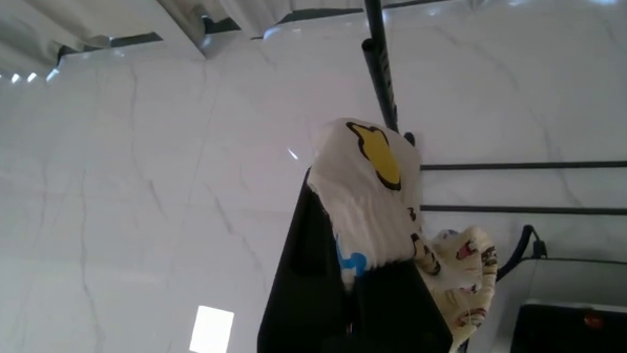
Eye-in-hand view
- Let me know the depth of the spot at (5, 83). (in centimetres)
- About 217.7 cm
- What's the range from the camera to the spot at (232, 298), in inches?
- About 48.3 in
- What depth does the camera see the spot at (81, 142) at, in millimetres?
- About 1762 mm
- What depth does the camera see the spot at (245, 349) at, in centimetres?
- About 115.2 cm
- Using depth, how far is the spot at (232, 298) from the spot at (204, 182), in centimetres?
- About 50.0 cm
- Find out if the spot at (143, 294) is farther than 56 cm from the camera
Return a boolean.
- True
